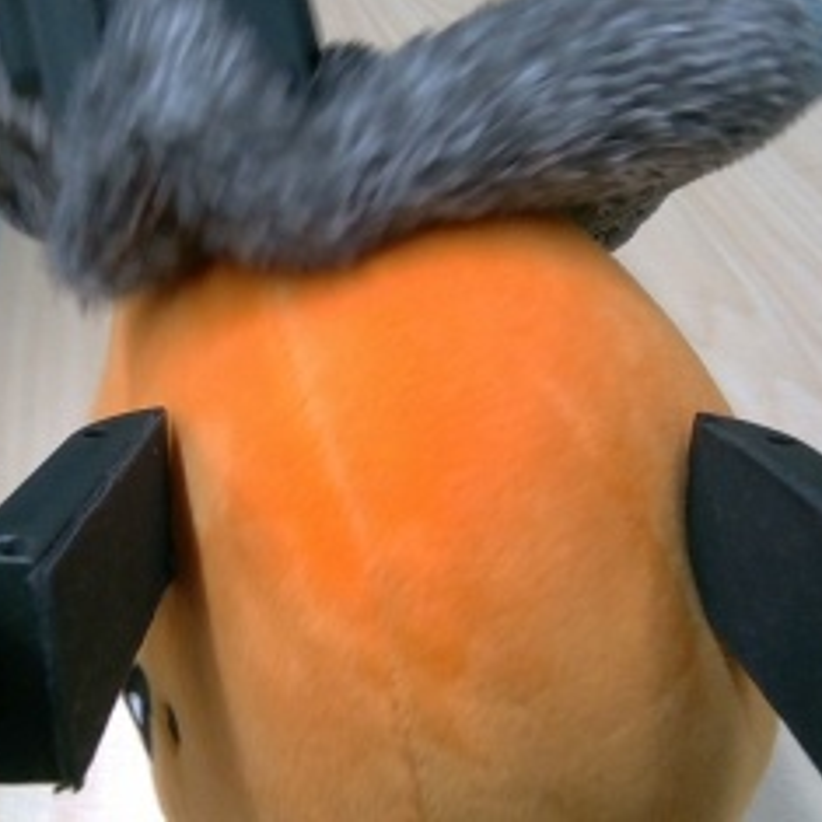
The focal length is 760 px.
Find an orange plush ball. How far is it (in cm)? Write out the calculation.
Location: (435, 655)
Opposite edges: (172, 587), (681, 509)
Apparent size = sqrt((681 - 172)^2 + (587 - 509)^2) = 515 px
Physical size: about 6.0 cm
Depth = focal length * physical size / apparent size = 760 * 6.0 / 515 = 8.9 cm
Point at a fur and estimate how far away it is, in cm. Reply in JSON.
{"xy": [599, 89], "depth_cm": 9.5}
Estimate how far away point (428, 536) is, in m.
0.090
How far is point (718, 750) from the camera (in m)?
0.082
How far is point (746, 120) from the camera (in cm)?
9.5
